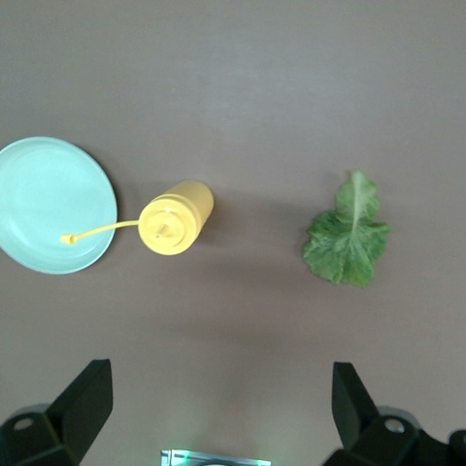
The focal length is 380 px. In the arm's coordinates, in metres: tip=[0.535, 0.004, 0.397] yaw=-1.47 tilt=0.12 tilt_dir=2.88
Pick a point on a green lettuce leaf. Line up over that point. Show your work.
Green lettuce leaf: at (342, 249)
Where the gripper would land: (252, 213)
Offset right in the image: about 0.131 m
Offset up in the image: about -0.051 m
Image right, in the arm's axes = (cos(yaw), sin(yaw)) = (cos(-1.47), sin(-1.47)) = (0.101, -0.995)
Image up, in the arm's axes = (-sin(yaw), cos(yaw)) = (0.995, 0.101)
Move = offset right * image right + offset up * image up = 0.131 * (0.101, -0.995) + (-0.051) * (0.995, 0.101) = (-0.038, -0.135) m
Goal = tip + move = (0.535, 0.004) + (-0.038, -0.135) = (0.497, -0.131) m
Distance to move = sqrt((-0.038)^2 + (-0.135)^2) = 0.140 m
Lined up before moving (within 0.02 m)? 0.140 >= 0.02, so no
